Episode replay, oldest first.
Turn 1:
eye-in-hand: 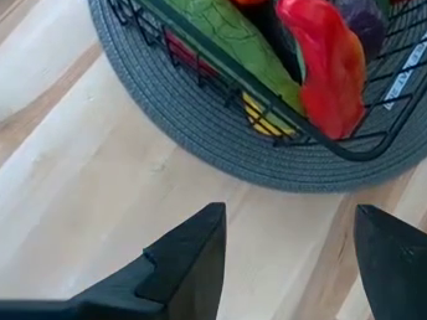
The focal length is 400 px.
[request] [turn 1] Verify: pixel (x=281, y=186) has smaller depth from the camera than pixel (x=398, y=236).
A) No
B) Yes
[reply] A) No
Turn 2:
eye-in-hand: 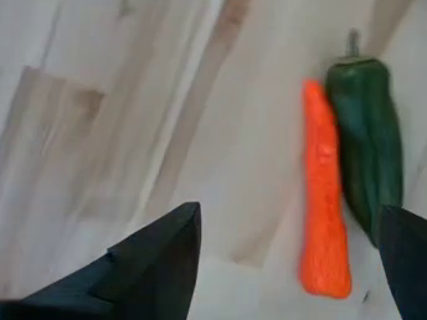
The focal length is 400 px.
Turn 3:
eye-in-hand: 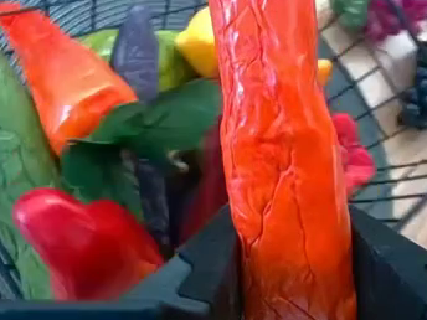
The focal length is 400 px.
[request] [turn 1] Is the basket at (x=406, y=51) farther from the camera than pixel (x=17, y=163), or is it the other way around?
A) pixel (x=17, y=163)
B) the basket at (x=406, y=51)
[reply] B) the basket at (x=406, y=51)
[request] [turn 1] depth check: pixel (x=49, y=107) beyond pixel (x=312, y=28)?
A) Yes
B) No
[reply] A) Yes
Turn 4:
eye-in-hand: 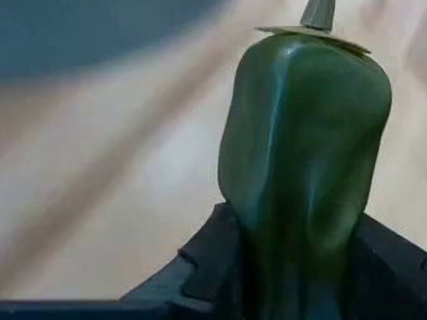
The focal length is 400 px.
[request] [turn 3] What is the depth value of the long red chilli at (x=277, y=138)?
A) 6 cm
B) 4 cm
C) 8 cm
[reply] C) 8 cm
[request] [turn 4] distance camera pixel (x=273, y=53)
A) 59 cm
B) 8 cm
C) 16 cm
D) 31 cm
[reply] B) 8 cm
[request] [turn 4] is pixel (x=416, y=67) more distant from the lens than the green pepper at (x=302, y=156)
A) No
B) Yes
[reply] B) Yes
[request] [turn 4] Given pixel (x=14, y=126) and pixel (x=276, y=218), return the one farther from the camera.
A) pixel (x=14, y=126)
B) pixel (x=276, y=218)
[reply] A) pixel (x=14, y=126)
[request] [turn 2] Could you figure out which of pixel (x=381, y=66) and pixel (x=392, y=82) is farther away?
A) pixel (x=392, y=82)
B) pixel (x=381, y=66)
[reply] A) pixel (x=392, y=82)
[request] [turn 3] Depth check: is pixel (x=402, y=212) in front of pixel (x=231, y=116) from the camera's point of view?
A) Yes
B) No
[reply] B) No
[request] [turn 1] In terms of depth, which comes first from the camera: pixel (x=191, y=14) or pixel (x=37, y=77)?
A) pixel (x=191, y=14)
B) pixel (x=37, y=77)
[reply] A) pixel (x=191, y=14)
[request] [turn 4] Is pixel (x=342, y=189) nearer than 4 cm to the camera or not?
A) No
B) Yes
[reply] A) No
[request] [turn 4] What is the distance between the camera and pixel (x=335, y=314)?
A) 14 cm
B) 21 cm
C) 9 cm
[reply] C) 9 cm
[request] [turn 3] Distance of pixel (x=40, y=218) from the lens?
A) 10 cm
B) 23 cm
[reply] A) 10 cm
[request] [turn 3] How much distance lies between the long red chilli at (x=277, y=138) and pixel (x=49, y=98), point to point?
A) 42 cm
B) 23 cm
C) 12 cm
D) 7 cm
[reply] C) 12 cm
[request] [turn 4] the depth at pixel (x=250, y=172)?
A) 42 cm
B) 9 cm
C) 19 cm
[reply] B) 9 cm
